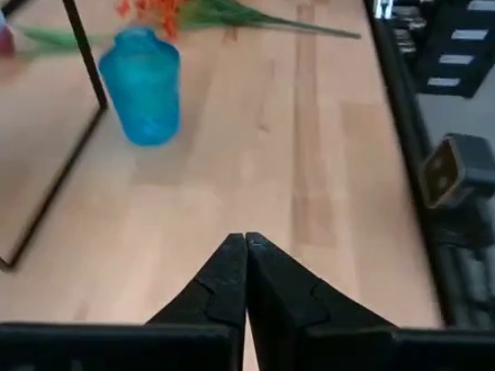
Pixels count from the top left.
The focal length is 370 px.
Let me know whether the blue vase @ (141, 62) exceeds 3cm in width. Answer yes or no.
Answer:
Yes.
